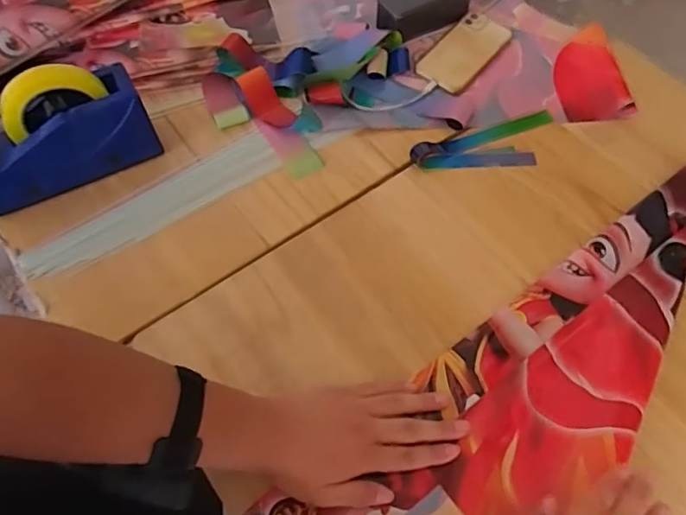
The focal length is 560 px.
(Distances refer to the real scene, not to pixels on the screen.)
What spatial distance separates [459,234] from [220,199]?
278 mm

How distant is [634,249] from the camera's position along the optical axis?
0.61 meters

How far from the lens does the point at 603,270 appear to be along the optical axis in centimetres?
59.9

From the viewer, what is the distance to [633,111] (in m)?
0.71

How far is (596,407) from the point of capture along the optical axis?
517 millimetres

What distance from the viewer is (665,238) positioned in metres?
0.62

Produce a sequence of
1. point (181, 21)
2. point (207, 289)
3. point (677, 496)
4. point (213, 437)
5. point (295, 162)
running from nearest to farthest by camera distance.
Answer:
point (213, 437), point (677, 496), point (207, 289), point (295, 162), point (181, 21)

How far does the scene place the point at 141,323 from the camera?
0.57m

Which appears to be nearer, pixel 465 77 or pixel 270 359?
pixel 270 359

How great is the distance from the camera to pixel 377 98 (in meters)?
0.75

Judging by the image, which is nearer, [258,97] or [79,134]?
[79,134]

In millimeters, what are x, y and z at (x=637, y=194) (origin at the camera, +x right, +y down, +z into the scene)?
(339, -72, 645)

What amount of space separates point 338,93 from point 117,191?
0.30 meters

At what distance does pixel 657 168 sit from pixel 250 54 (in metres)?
0.53

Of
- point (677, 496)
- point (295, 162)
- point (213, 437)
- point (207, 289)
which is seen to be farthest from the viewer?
point (295, 162)

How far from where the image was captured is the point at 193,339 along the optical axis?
566mm

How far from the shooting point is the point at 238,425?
45.9cm

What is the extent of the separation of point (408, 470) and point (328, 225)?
276mm

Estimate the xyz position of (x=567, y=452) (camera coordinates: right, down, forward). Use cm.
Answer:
(20.1, 17.5, 50.2)

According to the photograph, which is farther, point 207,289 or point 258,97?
point 258,97

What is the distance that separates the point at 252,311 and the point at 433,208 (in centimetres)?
23.8

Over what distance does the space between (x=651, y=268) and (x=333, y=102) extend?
1.372 feet

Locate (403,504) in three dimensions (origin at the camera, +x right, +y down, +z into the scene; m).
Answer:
(0.053, 0.218, 0.495)
